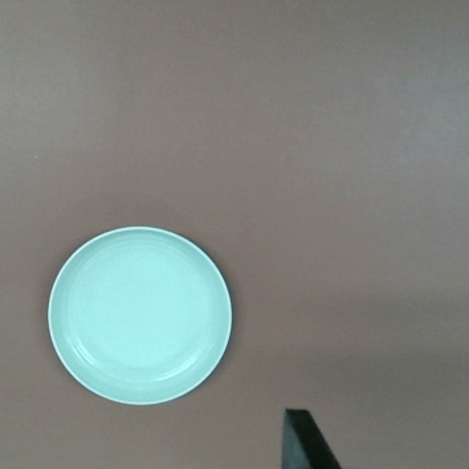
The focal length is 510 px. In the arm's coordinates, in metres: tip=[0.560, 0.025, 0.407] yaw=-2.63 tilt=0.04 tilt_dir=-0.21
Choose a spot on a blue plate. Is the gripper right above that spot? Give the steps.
Blue plate: at (138, 301)
Going straight down, the gripper lands at: (168, 256)
Error right in the image ≈ -0.035 m
Error up in the image ≈ -0.052 m
Image right, in the arm's axes = (cos(yaw), sin(yaw)) = (cos(-2.63), sin(-2.63)) = (-0.872, -0.490)
Image up, in the arm's axes = (-sin(yaw), cos(yaw)) = (0.490, -0.872)
Move = error right × image right + error up × image up = -0.035 × (-0.872, -0.490) + (-0.052) × (0.490, -0.872) = (0.005, 0.062) m
Target = tip + move = (0.560, 0.025) + (0.005, 0.062) = (0.565, 0.087) m
Distance to move = √(0.005² + 0.062²) = 0.062 m
Lined up (within 0.02 m)? 0.062 ≥ 0.02, so no
